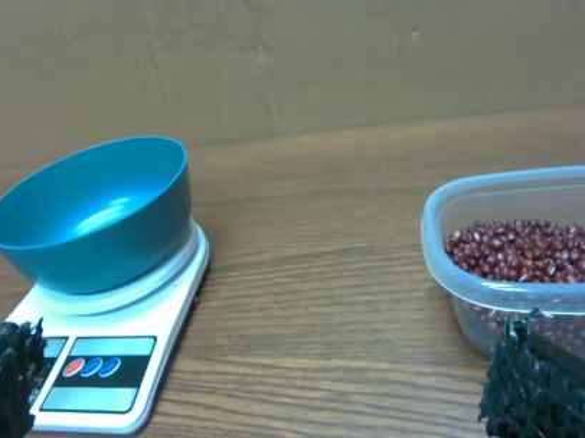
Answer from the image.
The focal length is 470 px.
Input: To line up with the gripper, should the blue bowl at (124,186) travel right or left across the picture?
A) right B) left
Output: A) right
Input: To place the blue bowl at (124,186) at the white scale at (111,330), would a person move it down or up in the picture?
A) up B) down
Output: B) down
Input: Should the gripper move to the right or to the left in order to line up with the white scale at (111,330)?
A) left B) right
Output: A) left
